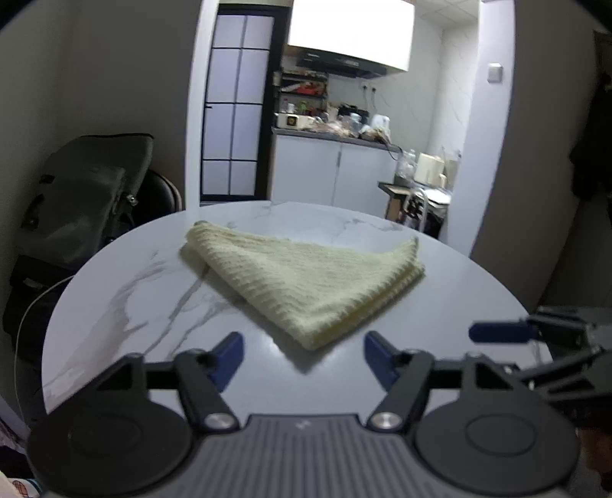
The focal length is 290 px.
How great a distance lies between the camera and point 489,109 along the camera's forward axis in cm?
87.9

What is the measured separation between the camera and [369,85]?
83.66 inches

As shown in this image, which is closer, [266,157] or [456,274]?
[456,274]

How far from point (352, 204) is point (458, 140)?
3.814 ft

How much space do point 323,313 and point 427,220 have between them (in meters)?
1.300

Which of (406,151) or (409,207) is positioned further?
(406,151)

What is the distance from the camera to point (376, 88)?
2.139 m

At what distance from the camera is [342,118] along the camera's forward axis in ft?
6.681

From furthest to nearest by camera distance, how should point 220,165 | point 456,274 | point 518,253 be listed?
point 220,165, point 518,253, point 456,274

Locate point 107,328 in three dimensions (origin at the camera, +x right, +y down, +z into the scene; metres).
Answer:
(-0.164, 0.048, 0.193)

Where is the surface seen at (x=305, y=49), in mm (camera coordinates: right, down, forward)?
(12, -1642, 1633)

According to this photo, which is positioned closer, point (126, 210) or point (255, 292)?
point (255, 292)

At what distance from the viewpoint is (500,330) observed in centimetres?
17.0

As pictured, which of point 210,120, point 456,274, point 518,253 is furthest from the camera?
point 210,120

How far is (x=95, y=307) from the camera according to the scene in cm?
21.1

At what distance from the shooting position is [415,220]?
1342 mm

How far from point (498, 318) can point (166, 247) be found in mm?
416

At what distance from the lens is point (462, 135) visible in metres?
1.964

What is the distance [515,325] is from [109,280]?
0.371 metres

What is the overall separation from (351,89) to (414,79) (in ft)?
2.224

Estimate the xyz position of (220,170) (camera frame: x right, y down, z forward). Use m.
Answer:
(-0.767, -0.924, 2.416)

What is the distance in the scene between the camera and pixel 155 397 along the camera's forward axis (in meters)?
0.146

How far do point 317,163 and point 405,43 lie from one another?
4.296 ft
